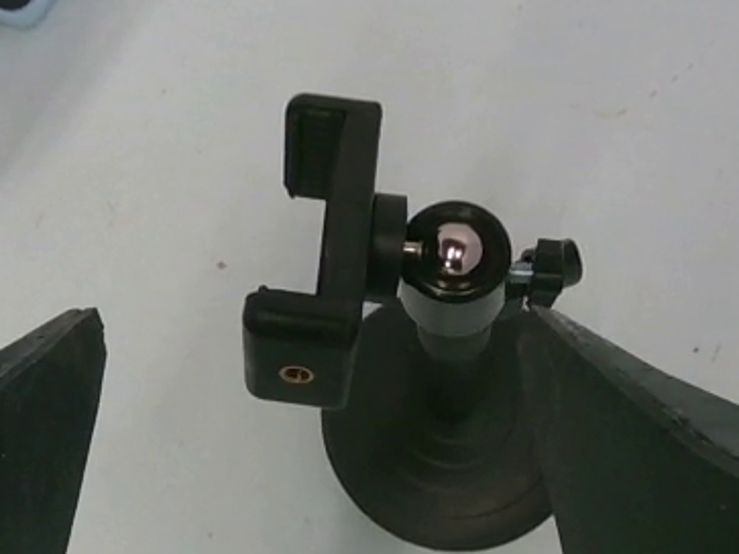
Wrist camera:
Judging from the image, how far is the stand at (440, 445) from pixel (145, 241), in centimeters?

17.9 centimeters

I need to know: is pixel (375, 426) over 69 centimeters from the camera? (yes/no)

no

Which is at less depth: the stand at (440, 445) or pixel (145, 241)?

the stand at (440, 445)

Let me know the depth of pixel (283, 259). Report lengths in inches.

15.4 inches

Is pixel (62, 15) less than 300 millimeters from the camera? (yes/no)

no

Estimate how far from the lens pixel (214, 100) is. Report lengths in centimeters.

42.9 centimeters

